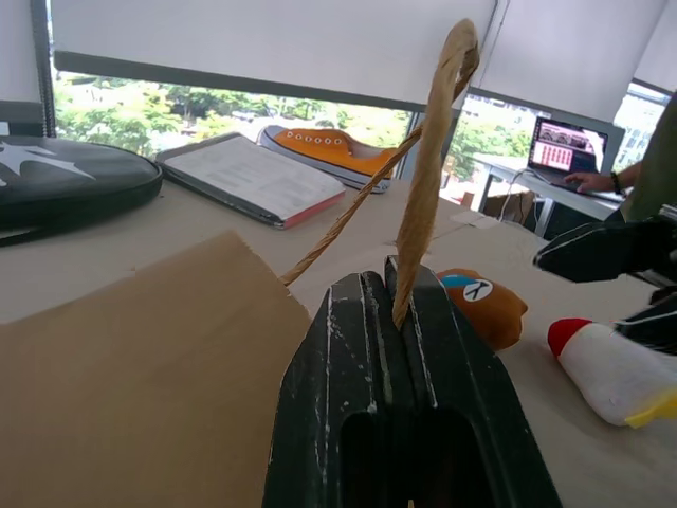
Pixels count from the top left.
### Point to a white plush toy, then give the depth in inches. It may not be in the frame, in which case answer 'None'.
(608, 365), 12.4 inches

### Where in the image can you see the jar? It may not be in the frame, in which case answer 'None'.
None

